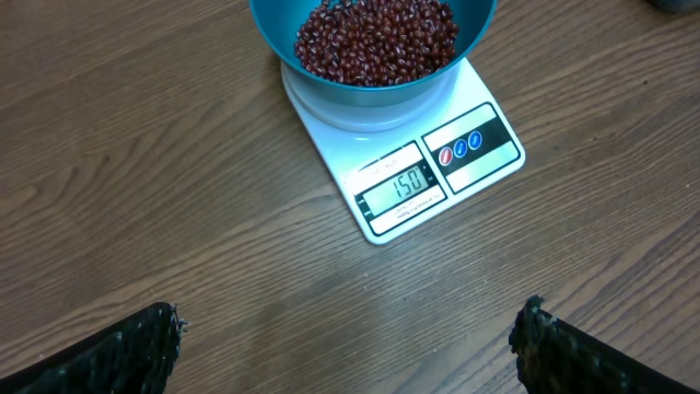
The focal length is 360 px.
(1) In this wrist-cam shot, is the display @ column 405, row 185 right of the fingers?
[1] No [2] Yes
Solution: [2]
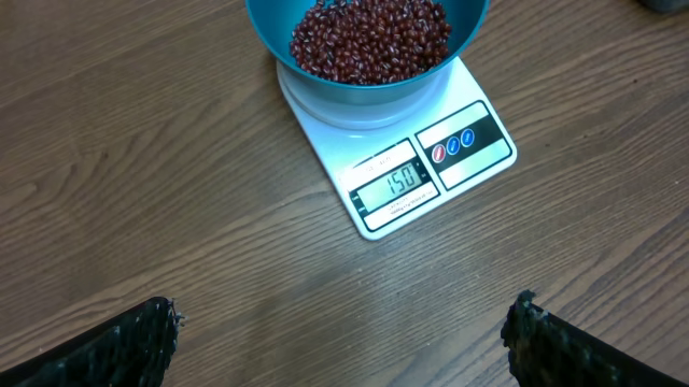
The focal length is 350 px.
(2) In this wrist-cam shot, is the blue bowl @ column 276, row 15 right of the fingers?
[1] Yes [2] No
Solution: [2]
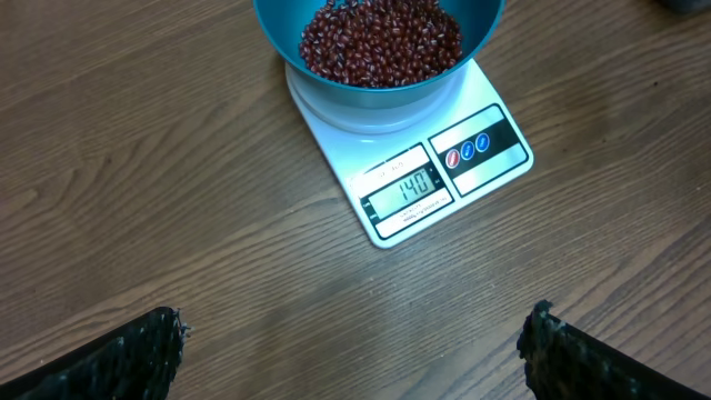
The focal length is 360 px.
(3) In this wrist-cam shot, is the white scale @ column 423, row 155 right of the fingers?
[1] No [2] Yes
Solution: [2]
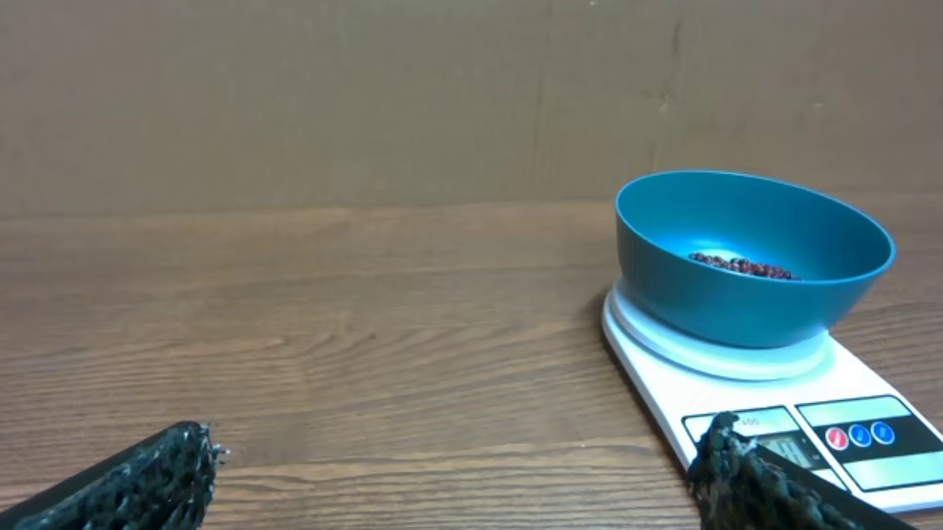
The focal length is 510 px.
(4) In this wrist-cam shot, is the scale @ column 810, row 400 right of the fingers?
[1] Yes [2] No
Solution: [1]
